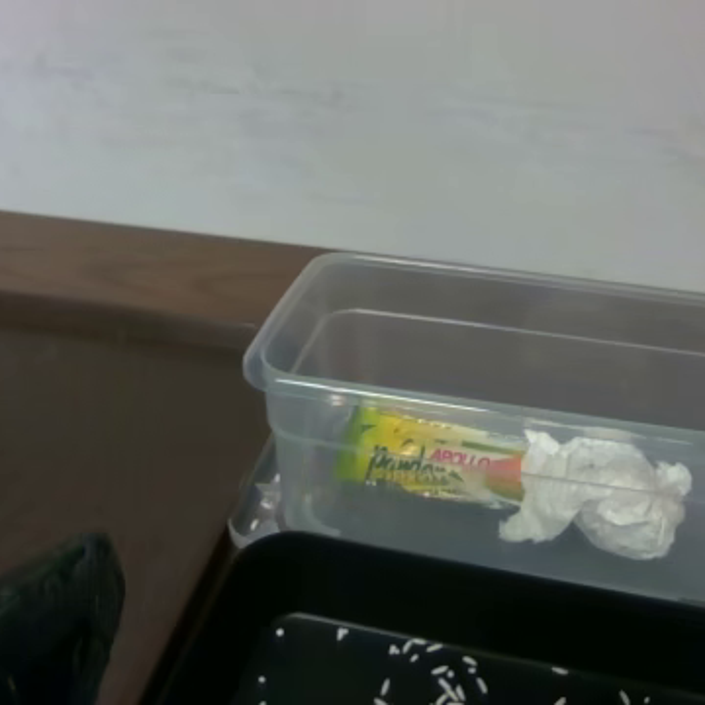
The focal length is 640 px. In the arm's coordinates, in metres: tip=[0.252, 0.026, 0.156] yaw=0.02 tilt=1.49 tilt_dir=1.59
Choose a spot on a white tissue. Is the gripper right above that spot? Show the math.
White tissue: at (594, 486)
Where the gripper would land: below the image
Error right in the image ≈ 0.076 m
Error up in the image ≈ 0.135 m
Image right, in the arm's axes = (cos(yaw), sin(yaw)) = (cos(0.02), sin(0.02)) = (1.000, 0.020)
Image up, in the arm's axes = (-sin(yaw), cos(yaw)) = (-0.020, 1.000)
Move = error right × image right + error up × image up = 0.076 × (1.000, 0.020) + 0.135 × (-0.020, 1.000) = (0.073, 0.137) m
Goal = tip + move = (0.252, 0.026) + (0.073, 0.137) = (0.325, 0.163) m
Distance to move = √(0.073² + 0.137²) = 0.155 m
Lined up (within 0.02 m)? 0.155 ≥ 0.02, so no
